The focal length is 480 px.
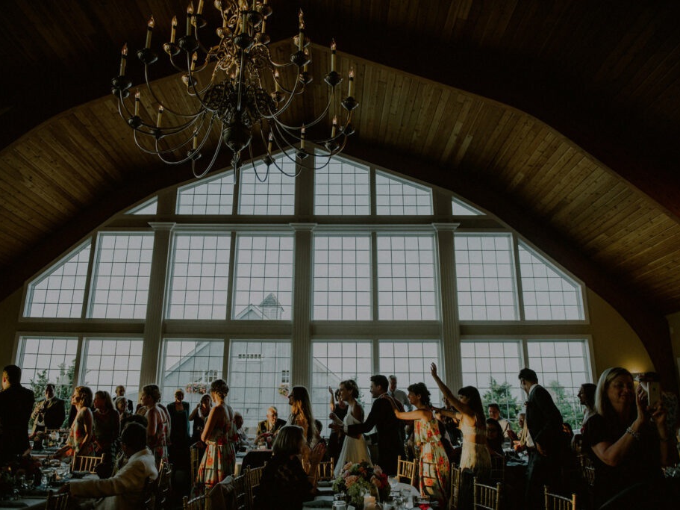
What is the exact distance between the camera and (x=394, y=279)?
1003 centimetres

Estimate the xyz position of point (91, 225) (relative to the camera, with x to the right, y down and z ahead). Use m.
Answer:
(-5.21, -0.61, 10.06)

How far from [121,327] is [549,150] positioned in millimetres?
8650

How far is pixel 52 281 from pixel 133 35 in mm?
5547

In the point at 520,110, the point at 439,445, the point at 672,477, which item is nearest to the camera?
the point at 672,477

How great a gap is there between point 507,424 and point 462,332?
2035 mm

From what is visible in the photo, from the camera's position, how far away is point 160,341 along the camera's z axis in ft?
31.4

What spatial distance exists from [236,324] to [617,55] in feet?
25.1

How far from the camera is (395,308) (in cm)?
987

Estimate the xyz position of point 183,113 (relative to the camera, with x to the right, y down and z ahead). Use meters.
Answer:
(-2.92, -2.64, 9.01)

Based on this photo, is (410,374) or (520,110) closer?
(520,110)

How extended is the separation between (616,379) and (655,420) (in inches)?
33.1

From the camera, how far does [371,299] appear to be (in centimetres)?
991

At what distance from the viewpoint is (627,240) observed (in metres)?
8.45

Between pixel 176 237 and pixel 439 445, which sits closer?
pixel 439 445

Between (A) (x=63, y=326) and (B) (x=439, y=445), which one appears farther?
(A) (x=63, y=326)

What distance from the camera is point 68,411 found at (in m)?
9.22

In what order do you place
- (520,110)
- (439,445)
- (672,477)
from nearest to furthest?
(672,477) < (439,445) < (520,110)

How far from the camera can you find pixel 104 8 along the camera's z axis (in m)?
6.55

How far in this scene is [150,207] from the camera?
34.0ft

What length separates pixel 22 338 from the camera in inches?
380

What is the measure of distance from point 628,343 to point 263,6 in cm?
891

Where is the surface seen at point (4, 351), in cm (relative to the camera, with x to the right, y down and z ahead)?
(-663, 190, 946)
